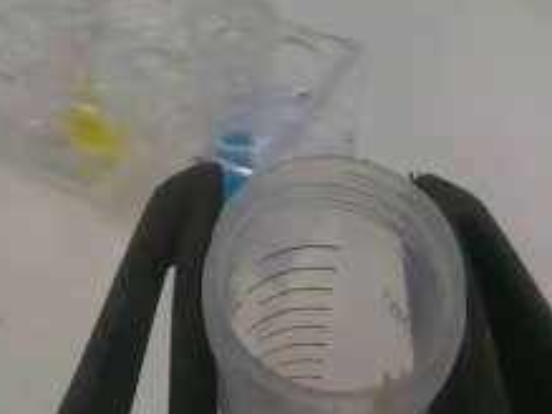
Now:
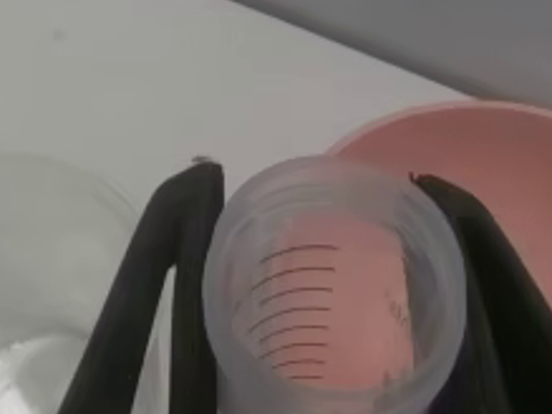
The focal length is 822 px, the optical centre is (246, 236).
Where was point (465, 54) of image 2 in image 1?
out of view
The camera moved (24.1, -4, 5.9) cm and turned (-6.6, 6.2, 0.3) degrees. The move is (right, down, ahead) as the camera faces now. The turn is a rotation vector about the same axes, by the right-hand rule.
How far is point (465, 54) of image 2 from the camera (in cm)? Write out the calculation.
Same point in image 1: out of view, so can't triangulate
Depth by eye ≈ 35.1 cm
